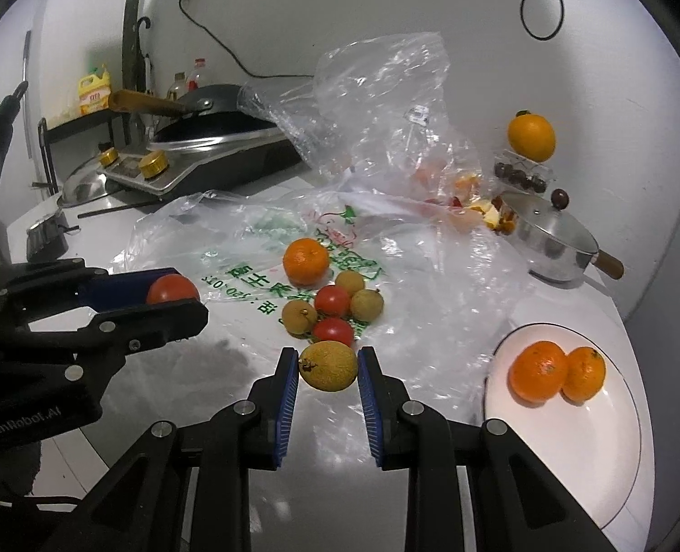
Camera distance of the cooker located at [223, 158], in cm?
31.9 cm

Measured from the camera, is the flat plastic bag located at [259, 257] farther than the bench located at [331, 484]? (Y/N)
Y

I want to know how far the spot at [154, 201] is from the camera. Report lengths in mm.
368 mm

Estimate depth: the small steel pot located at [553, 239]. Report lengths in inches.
10.1 in

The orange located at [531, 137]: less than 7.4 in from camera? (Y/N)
N

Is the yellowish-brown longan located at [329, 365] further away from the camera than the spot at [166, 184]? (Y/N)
N

